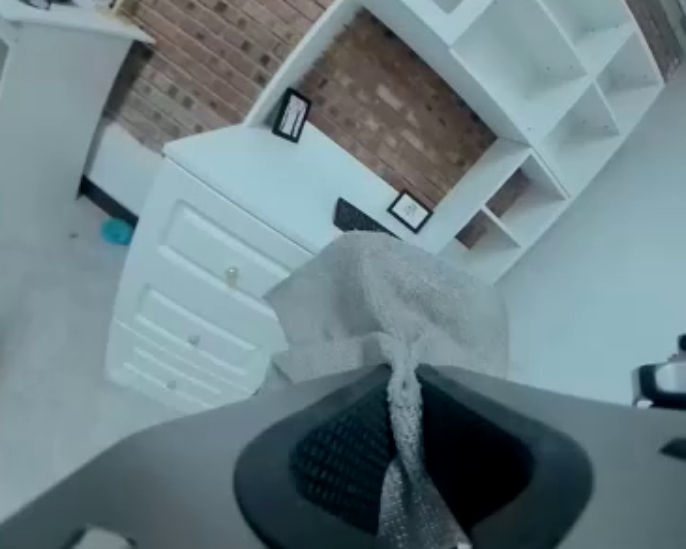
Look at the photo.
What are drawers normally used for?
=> Drawers are normally used for storing things.
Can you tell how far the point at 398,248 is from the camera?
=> 14.0 cm
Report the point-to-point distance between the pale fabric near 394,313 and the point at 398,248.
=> 3.4 cm
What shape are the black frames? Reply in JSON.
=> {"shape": "rectangular"}
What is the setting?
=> It is an indoor room with white furniture against a brick-patterned wall.
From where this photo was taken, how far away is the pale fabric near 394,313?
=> 12.7 cm
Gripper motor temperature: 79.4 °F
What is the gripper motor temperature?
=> The gripper motor temperature is 79.4 °F.
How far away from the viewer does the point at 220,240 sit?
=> 49.1 cm
